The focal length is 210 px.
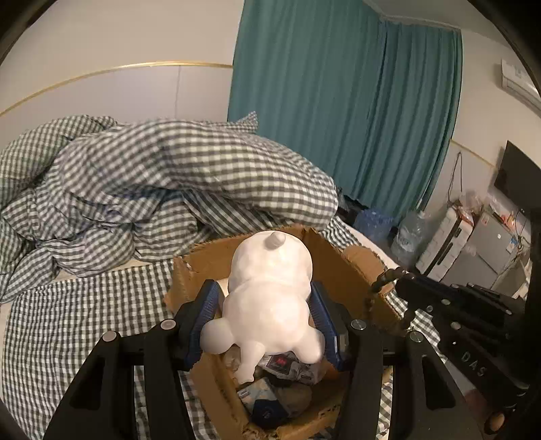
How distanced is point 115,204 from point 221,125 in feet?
2.006

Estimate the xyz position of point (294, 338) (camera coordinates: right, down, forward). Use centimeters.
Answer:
(1.4, 4.7, 8.3)

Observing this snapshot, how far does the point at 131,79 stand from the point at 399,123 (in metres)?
2.307

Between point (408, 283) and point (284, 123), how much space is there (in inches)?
64.11

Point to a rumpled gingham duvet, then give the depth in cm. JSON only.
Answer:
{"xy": [152, 183], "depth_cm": 36.0}

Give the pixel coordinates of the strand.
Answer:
(390, 275)

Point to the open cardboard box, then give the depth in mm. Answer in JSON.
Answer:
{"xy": [348, 267], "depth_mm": 319}

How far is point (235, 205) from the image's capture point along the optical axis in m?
0.404

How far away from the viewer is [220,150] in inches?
13.39

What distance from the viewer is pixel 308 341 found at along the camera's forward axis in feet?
0.270

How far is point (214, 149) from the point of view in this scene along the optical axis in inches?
13.28

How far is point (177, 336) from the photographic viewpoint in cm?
7.3

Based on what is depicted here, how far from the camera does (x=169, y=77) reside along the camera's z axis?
85.8 cm

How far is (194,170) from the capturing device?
0.341m

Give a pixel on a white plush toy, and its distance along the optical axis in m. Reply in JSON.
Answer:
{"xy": [270, 298], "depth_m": 0.087}

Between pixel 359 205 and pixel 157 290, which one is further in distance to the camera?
pixel 359 205

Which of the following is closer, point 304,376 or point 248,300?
point 248,300

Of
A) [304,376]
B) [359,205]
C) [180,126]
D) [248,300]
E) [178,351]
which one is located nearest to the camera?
[178,351]

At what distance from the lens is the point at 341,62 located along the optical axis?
1.303 meters

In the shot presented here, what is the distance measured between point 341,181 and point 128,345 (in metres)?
2.433

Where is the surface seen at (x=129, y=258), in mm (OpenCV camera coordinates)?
(-336, 66, 449)
